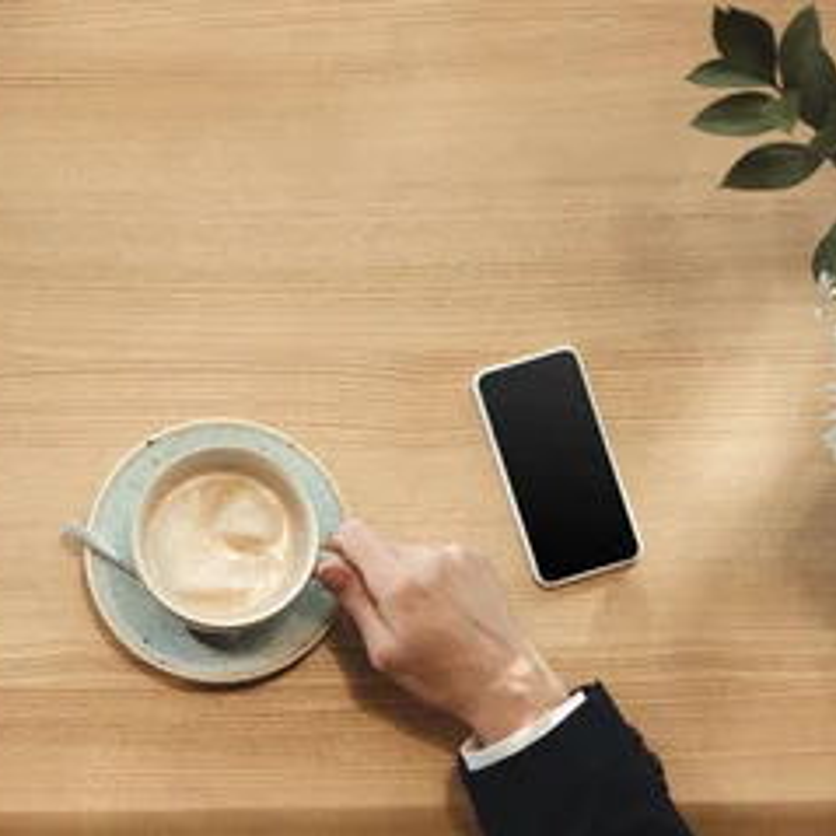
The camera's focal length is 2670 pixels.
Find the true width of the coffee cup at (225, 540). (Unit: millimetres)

101 millimetres, roughly.

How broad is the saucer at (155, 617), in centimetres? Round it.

I'd say 14 centimetres.

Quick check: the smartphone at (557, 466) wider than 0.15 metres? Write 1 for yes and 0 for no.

0

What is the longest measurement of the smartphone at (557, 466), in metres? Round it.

I'd put the smartphone at (557, 466) at 0.13 metres.

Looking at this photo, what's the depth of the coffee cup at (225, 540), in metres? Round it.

Around 1.49 metres.

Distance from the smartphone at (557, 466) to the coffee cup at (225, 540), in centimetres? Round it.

That's roughly 19 centimetres.

